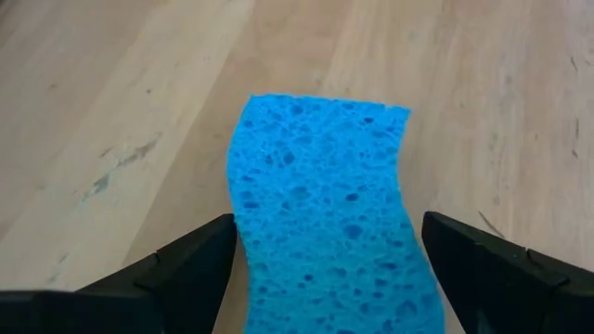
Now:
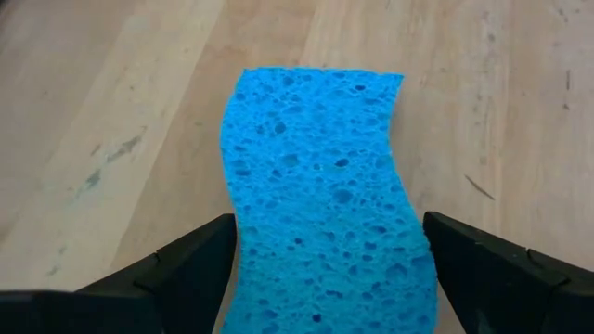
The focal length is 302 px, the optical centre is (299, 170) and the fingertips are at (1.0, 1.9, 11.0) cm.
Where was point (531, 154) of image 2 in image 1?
[541, 197]
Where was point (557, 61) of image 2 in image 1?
[568, 109]
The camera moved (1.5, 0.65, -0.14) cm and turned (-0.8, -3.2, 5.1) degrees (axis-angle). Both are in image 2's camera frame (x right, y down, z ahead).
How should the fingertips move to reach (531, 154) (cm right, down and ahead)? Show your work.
Same point in image 1: (541, 197)
Lens distortion: small
Corrected for the turn = (541, 197) rotated by (0.8, 3.2, -5.1) degrees = (571, 171)
Disparity in x = 571 - 531 = 40 px
Pixels from centre = 571 - 299 = 272 px
Depth = (focal length * move right - pixels from centre * move ahead) / disparity = (302 * 1.5 - 272 * (-0.14)) / 40 = (453 - (-38.08)) / 40 = 491.08 / 40 = 12.3 cm
Right of the camera: about 9.6 cm
Down from the camera: about -0.7 cm
Offset = (right, down, depth) - fingertips = (9.6, -0.7, 12.3) - (1.0, 1.9, 11.0) = (8.6, -2.6, 1.3) cm
Would the fingertips close on that exact spot? no
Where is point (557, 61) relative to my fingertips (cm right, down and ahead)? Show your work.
Same point in image 1: (568, 109)
Lens distortion: small
Corrected for the turn = (568, 109) rotated by (0.8, 3.2, -5.1) degrees = (594, 75)
Disparity in x = 594 - 557 = 37 px
Pixels from centre = 594 - 299 = 295 px
Depth = (focal length * move right - pixels from centre * move ahead) / disparity = (302 * 1.5 - 295 * (-0.14)) / 37 = (453 - (-41.3)) / 37 = 494.3 / 37 = 13.4 cm
Right of the camera: about 11.6 cm
Down from the camera: about -4.9 cm
Offset = (right, down, depth) - fingertips = (11.6, -4.9, 13.4) - (1.0, 1.9, 11.0) = (10.6, -6.8, 2.4) cm
Would the fingertips close on that exact spot? no
